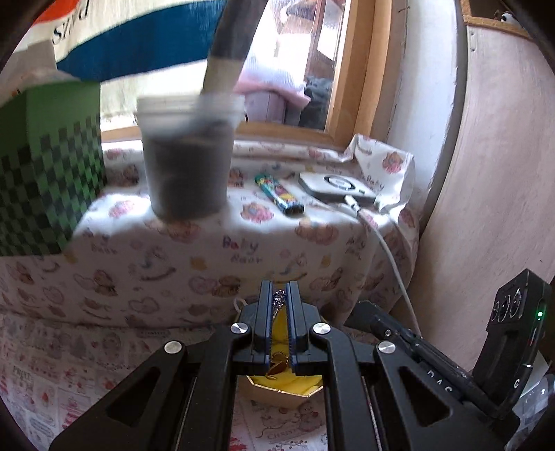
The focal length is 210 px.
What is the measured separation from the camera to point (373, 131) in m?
0.283

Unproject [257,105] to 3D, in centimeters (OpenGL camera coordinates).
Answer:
(-2.9, 19.8, -29.3)

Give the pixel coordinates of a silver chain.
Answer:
[278, 306]

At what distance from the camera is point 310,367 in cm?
6.4

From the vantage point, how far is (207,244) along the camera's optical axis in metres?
0.168

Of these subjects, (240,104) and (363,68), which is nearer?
(240,104)

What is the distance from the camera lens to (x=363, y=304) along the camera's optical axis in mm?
157

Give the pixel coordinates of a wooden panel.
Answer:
(492, 172)

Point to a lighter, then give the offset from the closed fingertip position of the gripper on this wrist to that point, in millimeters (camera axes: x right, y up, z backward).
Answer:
(279, 194), offset (3, 73, -87)

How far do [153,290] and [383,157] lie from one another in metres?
0.325

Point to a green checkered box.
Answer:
[45, 166]

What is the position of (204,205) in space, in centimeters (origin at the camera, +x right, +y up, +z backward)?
(-6.1, 2.3, -17.5)

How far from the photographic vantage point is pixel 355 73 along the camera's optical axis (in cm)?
26.0

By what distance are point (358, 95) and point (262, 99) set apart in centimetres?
15.9

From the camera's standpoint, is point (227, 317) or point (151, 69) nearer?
point (151, 69)

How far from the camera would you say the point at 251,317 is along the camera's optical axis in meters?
0.086

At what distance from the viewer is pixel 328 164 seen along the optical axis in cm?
29.1

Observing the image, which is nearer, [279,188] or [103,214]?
[103,214]

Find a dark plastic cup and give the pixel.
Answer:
[185,162]

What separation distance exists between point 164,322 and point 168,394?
0.684 feet

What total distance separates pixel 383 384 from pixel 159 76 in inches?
9.87

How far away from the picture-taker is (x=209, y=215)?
181mm
